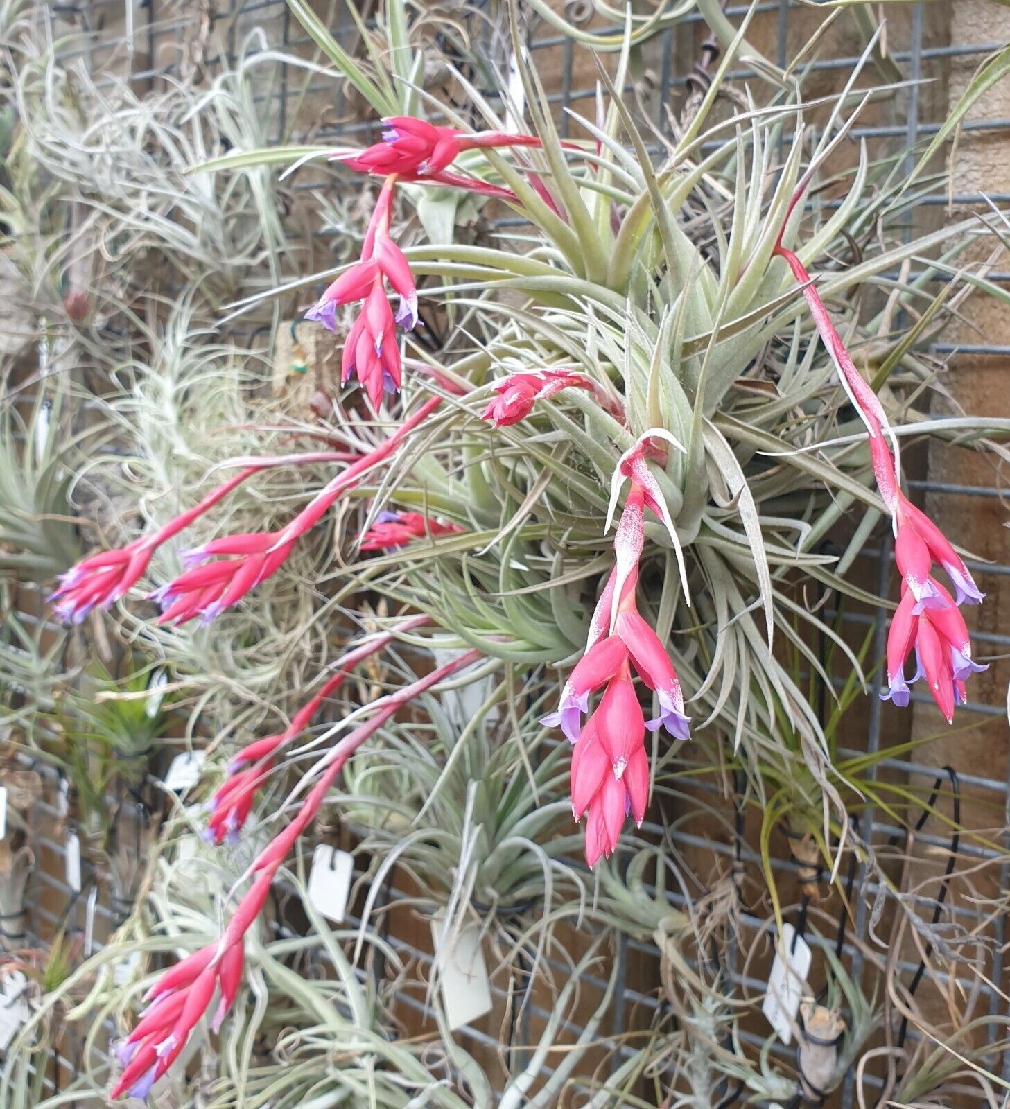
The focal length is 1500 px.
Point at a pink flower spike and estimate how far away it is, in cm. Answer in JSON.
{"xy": [423, 149], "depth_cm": 49.5}
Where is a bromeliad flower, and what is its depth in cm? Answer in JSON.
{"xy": [911, 536], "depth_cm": 44.0}
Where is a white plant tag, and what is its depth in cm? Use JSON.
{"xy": [786, 983], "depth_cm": 60.5}
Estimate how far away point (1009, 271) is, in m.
0.610
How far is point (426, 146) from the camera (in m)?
0.496
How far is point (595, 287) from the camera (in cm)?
53.7
